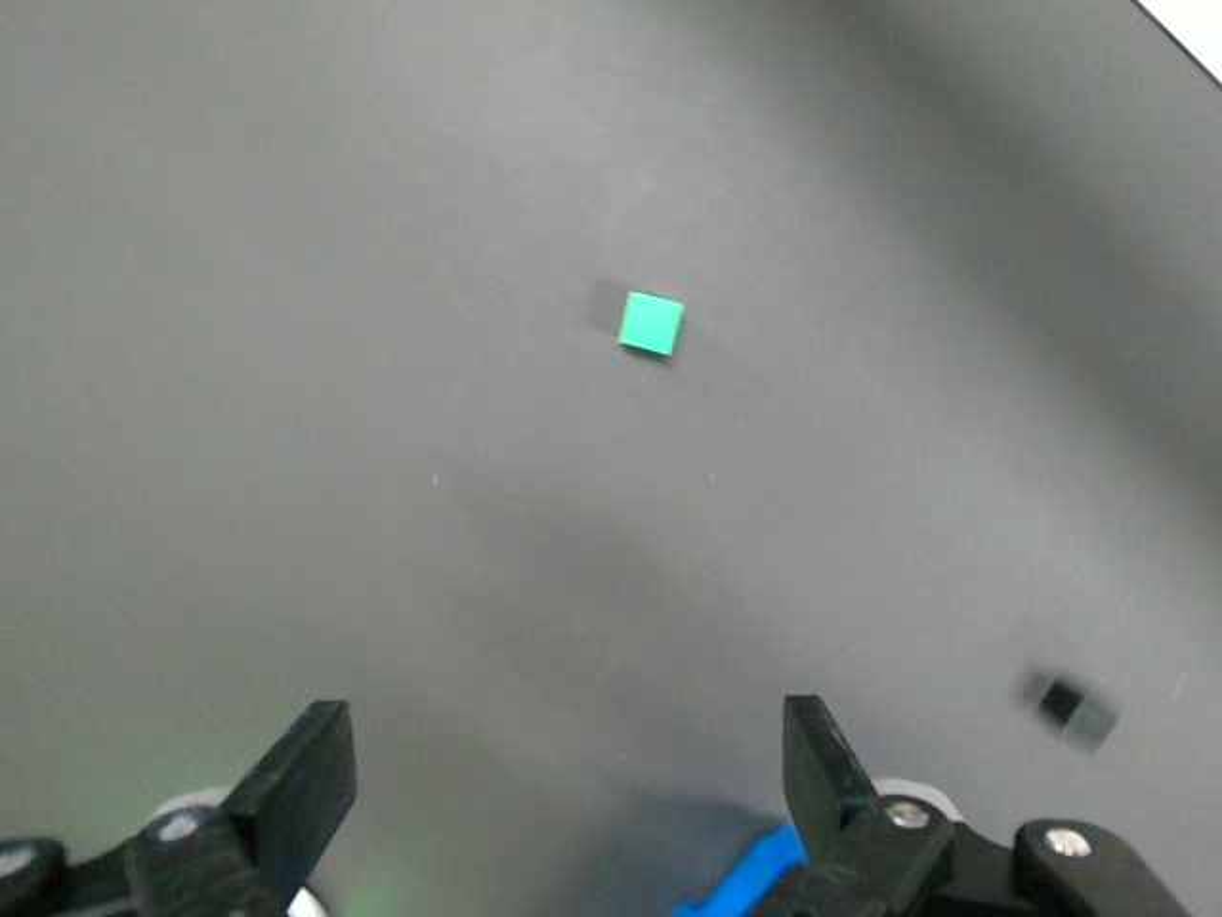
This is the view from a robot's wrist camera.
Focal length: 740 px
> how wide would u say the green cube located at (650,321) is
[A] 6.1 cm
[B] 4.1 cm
B
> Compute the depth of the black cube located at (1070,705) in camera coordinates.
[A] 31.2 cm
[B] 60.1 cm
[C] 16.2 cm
B
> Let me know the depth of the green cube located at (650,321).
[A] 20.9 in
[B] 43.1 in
A
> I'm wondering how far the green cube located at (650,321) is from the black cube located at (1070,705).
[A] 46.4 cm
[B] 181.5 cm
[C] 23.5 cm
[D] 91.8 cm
A
